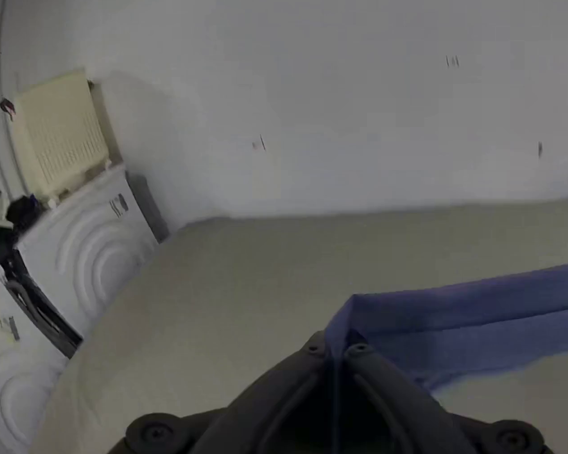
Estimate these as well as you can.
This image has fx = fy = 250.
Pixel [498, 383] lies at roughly 0.24 m from the camera.
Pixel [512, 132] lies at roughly 0.53 m from the camera.
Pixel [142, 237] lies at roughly 1.03 m from the camera.
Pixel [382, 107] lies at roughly 0.65 m from the camera.
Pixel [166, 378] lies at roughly 0.44 m from the camera.
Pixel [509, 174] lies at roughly 0.60 m from the camera.
